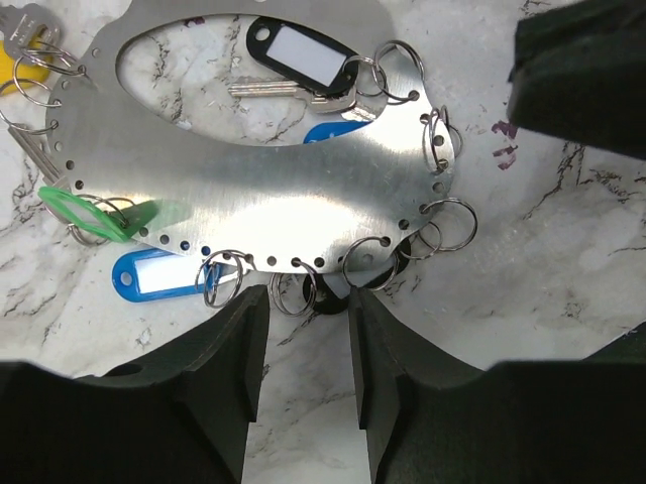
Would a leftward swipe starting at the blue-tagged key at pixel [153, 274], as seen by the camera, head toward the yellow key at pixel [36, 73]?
yes
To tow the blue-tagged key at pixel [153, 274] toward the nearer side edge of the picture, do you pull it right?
no
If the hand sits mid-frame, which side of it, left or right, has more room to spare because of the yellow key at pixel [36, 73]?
right
